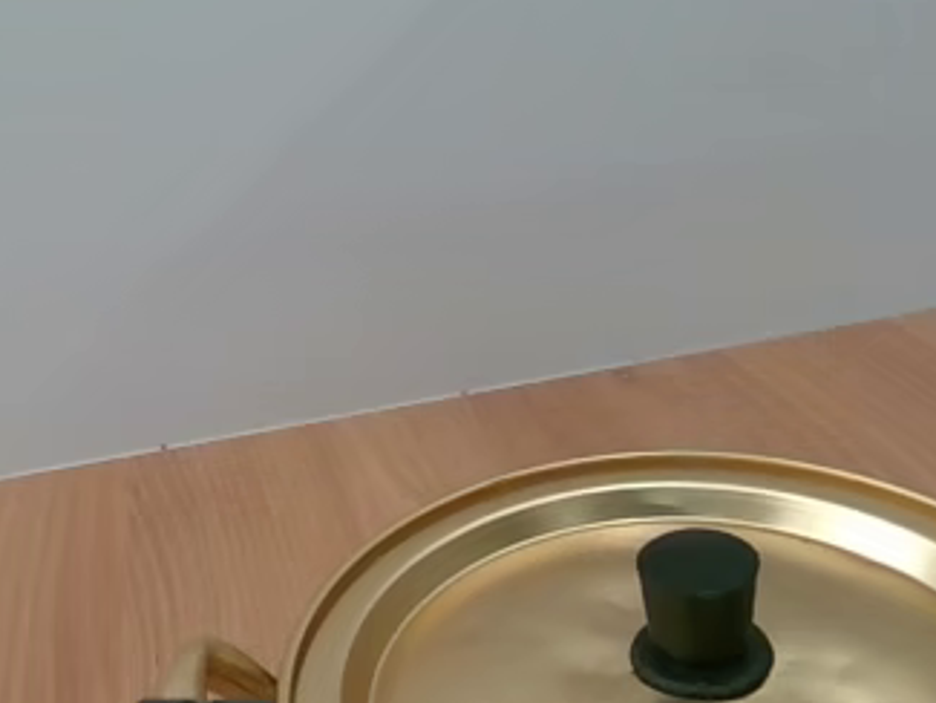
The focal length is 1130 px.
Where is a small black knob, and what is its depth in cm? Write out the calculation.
Position in the image: (704, 615)
Edges: (702, 528), (702, 698)
Apparent size = 698 - 528 = 170 px
True size ≈ 3.2 cm
Depth = focal length · true size / apparent size = 1130 · 3.2 / 170 = 21.3 cm
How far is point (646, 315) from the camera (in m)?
0.500
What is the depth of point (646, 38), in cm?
44.2
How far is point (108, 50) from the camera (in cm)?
41.5
